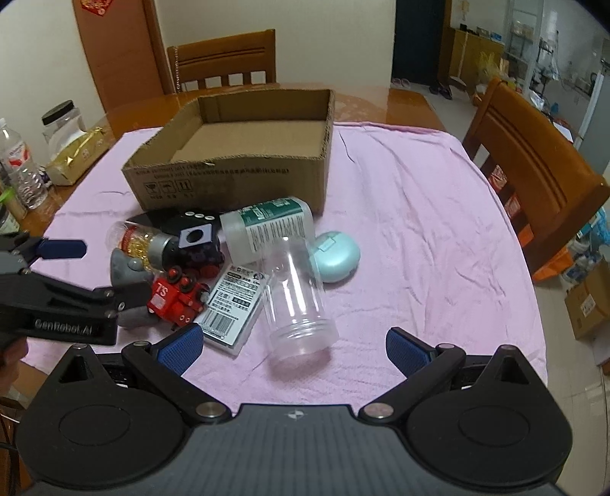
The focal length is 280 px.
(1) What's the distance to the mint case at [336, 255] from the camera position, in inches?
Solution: Close to 10.5 inches.
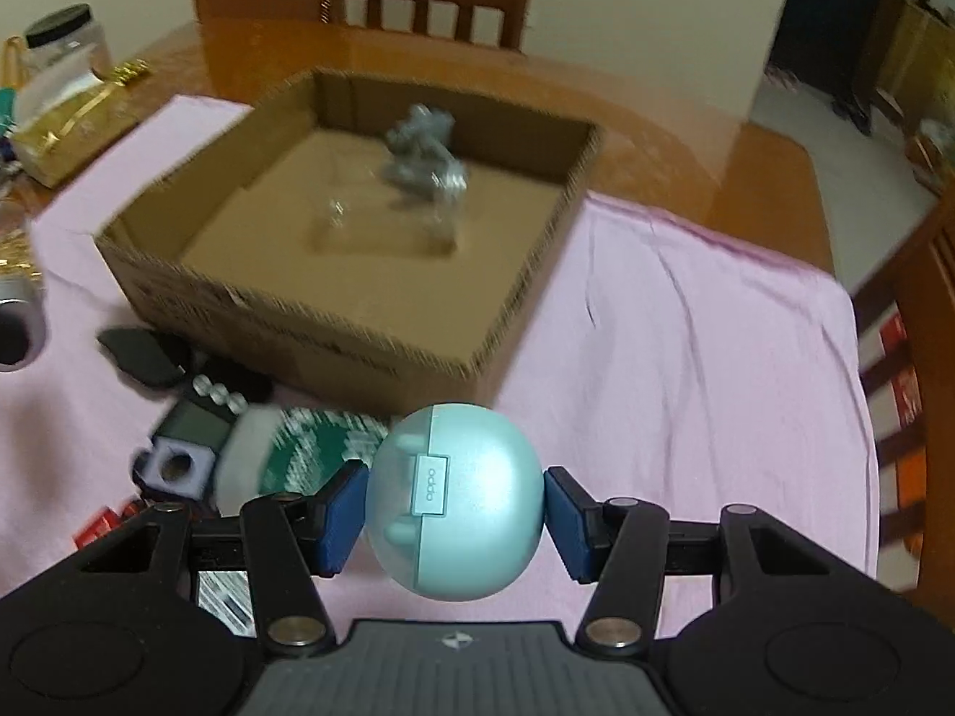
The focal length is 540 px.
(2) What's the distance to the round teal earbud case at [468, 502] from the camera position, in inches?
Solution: Close to 4.8 inches.
